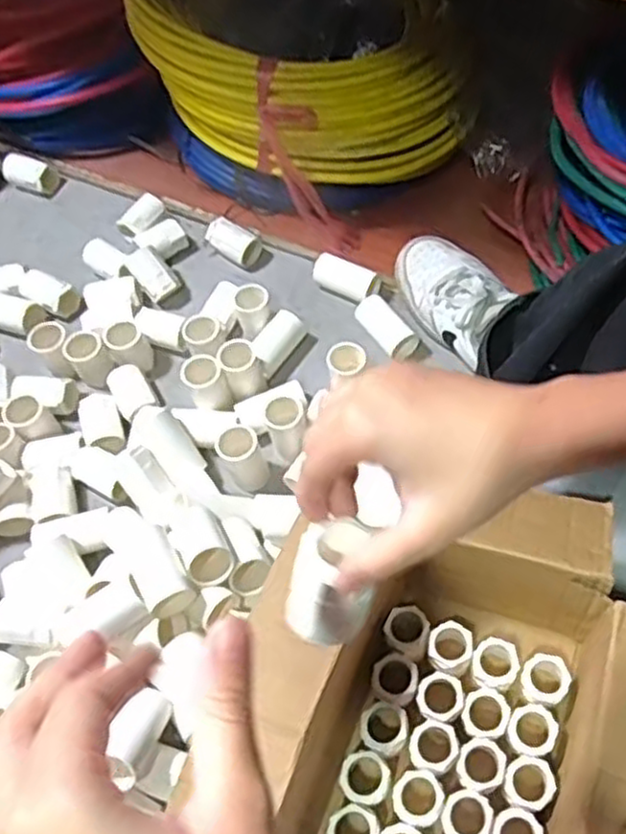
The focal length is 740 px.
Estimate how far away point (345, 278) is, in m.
0.809
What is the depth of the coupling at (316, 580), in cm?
33.6
